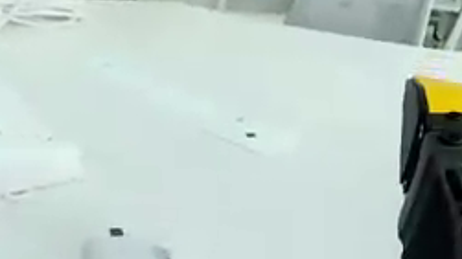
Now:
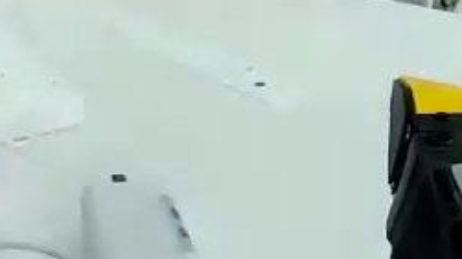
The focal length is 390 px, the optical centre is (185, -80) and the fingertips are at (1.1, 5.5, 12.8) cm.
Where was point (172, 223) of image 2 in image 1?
out of view
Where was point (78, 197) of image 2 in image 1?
[77, 251]
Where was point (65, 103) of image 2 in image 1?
[61, 156]
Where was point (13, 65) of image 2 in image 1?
[8, 118]
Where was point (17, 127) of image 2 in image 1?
[14, 180]
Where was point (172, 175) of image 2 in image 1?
[168, 227]
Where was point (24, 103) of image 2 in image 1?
[21, 156]
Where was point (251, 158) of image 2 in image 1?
[244, 209]
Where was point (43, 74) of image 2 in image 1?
[38, 128]
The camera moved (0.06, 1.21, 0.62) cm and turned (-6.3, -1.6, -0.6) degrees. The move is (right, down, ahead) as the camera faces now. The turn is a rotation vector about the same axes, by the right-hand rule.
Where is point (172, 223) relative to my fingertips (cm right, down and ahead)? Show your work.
Same point in image 1: out of view, so can't triangulate
Depth by eye ≈ 10.6 cm
Right of the camera ≈ -0.5 cm
Down from the camera ≈ 10.7 cm
Offset = (right, down, depth) - fingertips = (-0.5, 10.7, 10.6) - (1.1, 5.5, 12.8) = (-1.6, 5.2, -2.2) cm
Between the fingers? no
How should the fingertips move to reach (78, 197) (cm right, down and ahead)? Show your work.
Same point in image 1: (77, 251)
Lens distortion: too large to triangulate
Depth by eye ≈ 15.7 cm
Right of the camera ≈ -5.5 cm
Down from the camera ≈ 14.2 cm
Offset = (right, down, depth) - fingertips = (-5.5, 14.2, 15.7) - (1.1, 5.5, 12.8) = (-6.6, 8.7, 2.9) cm
Between the fingers? no
